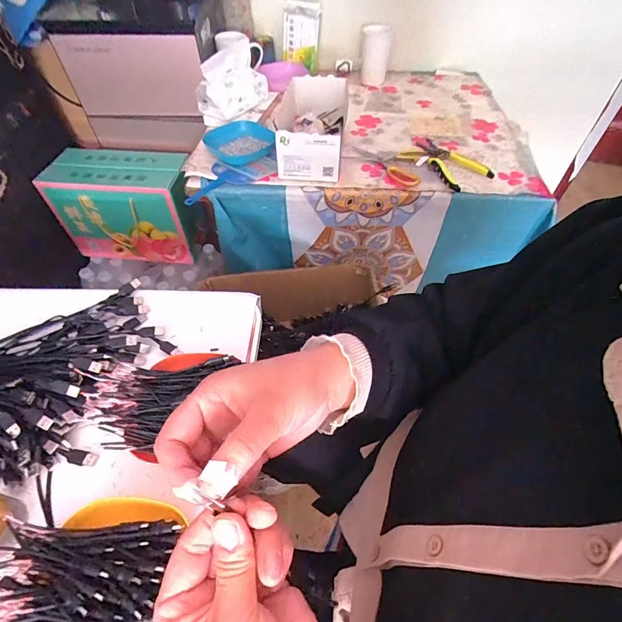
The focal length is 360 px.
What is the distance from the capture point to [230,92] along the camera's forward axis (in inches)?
31.06

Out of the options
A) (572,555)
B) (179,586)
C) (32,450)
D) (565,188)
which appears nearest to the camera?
(572,555)

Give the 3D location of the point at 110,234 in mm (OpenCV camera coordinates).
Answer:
(-514, -197, 922)

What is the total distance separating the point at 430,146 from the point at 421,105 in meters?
0.23

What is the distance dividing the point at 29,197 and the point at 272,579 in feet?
3.29

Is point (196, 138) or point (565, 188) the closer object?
point (196, 138)

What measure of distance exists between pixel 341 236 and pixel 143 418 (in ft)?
1.77

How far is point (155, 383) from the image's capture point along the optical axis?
42.0cm

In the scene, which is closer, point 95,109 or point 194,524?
point 194,524

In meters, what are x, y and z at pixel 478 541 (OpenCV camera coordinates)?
(0.100, 0.137, 0.215)

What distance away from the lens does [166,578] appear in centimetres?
19.7

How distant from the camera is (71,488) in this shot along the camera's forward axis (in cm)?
39.7

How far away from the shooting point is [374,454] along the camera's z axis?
474mm

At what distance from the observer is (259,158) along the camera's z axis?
29.14 inches

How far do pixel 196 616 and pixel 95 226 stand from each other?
93.7 centimetres

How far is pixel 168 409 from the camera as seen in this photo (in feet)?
1.31

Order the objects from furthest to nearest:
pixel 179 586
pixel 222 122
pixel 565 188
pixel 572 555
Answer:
pixel 565 188 > pixel 222 122 > pixel 179 586 > pixel 572 555

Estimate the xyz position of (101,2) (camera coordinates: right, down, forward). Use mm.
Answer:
(-452, -667, 779)

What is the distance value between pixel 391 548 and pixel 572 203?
1.66m

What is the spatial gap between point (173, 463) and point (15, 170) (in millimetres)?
925

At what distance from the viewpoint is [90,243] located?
3.121 ft

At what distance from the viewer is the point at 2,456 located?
0.40 meters
